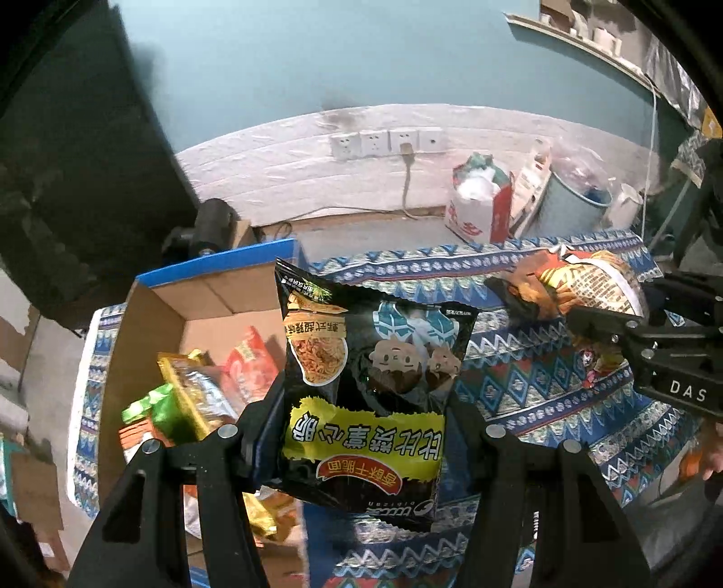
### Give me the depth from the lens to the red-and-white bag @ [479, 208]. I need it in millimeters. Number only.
640

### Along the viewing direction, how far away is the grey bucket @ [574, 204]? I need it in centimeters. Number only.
59.1

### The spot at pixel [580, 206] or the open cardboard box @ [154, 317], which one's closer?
open cardboard box @ [154, 317]

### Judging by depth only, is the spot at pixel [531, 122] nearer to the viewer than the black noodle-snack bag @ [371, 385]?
No

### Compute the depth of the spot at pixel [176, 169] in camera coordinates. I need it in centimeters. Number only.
68.8

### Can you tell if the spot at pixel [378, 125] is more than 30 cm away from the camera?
Yes

